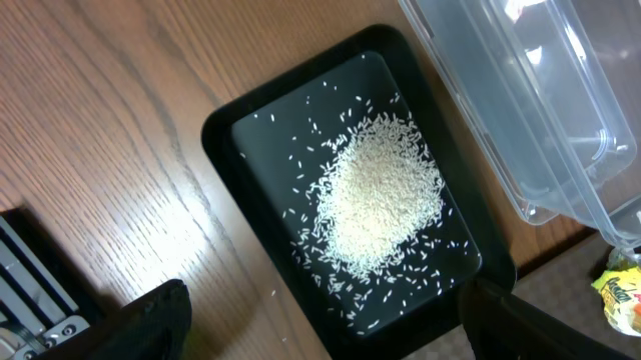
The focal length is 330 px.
- Is the surface at (503,106) less than 60 cm out from the lens? Write 1 for yes and 0 for no.
- 1
- How far does the surface at (0,83) lie from the point of view of this shot?
- The surface at (0,83) is at a depth of 27.7 cm.
- How far away from the viewer does the surface at (88,256) sit?
- Looking through the camera, the surface at (88,256) is about 30.0 cm away.
